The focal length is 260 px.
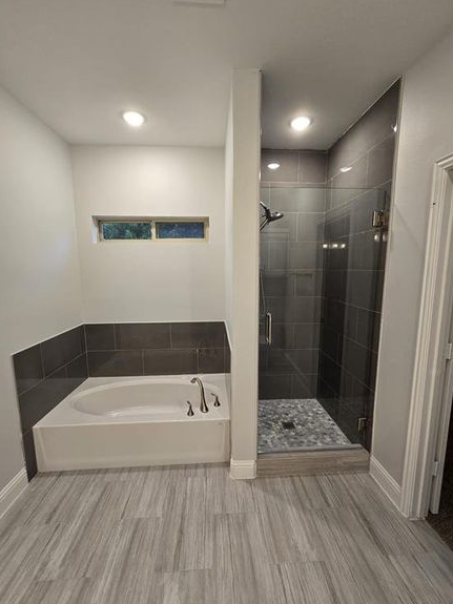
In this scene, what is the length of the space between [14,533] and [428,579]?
7.06ft

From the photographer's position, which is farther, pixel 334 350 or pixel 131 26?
pixel 334 350

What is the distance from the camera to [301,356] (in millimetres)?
2749

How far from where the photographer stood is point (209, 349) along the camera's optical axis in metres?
2.76

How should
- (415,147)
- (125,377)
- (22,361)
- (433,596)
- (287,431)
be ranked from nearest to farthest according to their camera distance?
(433,596) < (415,147) < (22,361) < (287,431) < (125,377)

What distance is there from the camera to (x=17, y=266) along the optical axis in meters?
1.74

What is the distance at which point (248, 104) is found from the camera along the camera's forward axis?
59.6 inches

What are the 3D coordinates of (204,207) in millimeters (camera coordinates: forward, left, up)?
(2582, 220, 934)

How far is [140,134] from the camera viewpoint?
2250 mm

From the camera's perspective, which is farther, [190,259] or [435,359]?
[190,259]

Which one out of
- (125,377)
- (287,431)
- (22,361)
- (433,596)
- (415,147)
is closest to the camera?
(433,596)

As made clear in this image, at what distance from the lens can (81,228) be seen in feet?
8.27

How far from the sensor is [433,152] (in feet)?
4.40

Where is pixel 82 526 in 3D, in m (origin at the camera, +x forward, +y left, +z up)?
(1.47, 0.83, -1.29)

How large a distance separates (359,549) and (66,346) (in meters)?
2.49

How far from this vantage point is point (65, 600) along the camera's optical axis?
113 centimetres

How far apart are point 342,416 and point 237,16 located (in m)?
2.74

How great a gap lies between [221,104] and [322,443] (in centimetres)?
264

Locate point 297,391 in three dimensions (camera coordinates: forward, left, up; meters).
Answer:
(2.79, -0.76, -0.96)

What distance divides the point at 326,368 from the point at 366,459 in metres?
0.88

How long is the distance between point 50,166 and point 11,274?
1.04 m

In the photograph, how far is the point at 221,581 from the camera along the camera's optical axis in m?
1.20

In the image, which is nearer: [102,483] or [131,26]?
[131,26]
